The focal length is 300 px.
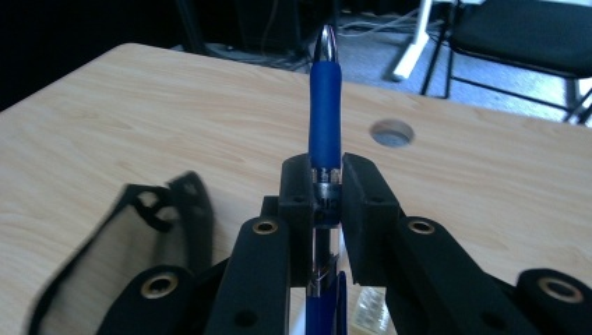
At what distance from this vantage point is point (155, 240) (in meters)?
0.281

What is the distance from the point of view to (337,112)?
111 mm

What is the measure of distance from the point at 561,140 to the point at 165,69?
21.73 inches

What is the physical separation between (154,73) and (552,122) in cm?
55.8

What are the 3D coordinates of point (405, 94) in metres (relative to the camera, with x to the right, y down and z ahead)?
(0.145, -0.096, 0.398)

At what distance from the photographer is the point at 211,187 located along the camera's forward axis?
0.319 metres

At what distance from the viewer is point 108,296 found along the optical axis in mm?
248

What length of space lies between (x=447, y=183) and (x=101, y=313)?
323 millimetres

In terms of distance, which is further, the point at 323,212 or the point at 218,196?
the point at 218,196

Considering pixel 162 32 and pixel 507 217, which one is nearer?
pixel 507 217

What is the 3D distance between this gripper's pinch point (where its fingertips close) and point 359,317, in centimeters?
14.2

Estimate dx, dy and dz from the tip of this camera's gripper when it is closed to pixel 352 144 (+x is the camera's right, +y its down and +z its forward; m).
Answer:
(0.056, -0.032, 0.231)

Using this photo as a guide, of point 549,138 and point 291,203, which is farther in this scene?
point 549,138

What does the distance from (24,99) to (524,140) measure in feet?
2.305

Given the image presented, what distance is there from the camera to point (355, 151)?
0.335 meters

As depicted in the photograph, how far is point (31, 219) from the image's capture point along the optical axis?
0.311 meters

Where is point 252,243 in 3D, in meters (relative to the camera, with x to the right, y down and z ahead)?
(-0.010, 0.017, 0.067)

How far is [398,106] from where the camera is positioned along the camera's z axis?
0.381m

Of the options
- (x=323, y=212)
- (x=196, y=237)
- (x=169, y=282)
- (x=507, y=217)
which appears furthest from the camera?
(x=507, y=217)

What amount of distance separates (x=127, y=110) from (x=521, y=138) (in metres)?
0.499

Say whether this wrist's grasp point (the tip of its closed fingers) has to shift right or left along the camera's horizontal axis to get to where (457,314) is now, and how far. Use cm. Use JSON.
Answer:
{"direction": "right", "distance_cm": 1.7}

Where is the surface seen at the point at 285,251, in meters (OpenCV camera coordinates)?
(-0.002, 0.018, 0.065)

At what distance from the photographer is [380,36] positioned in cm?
178.0

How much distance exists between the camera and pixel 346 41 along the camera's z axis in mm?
1773

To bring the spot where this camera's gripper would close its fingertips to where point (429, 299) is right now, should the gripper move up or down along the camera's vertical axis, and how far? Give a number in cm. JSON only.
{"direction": "down", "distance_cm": 1.7}

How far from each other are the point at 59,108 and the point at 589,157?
674mm

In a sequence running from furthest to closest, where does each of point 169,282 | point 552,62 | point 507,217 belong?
point 552,62, point 507,217, point 169,282
